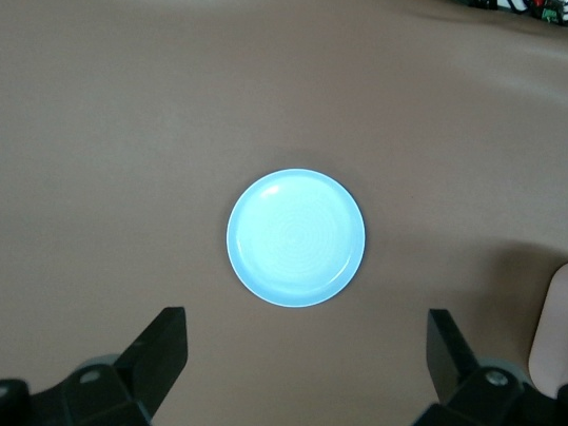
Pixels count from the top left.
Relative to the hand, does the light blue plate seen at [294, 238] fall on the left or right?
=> left
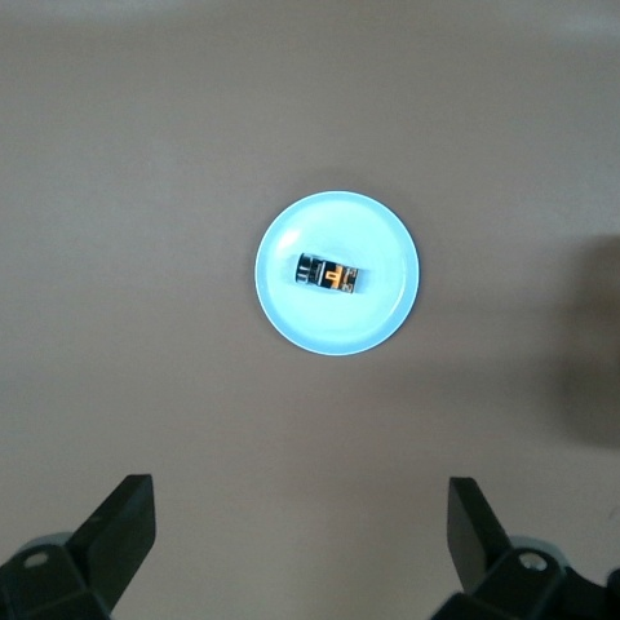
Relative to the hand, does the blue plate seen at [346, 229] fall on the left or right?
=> right
